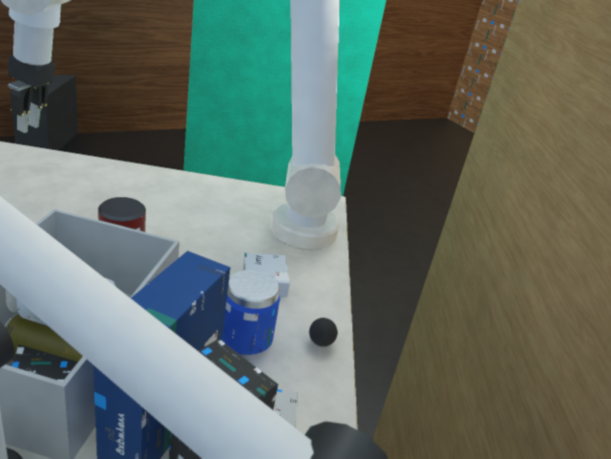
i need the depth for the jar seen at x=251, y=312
I'd estimate 76.5 cm.
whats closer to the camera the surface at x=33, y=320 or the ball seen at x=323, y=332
Looks like the surface at x=33, y=320.
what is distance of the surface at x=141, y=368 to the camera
Its depth is about 30.1 cm.
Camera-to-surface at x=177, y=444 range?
About 60.1 cm.
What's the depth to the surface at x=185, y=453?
Maybe 59.6 cm.
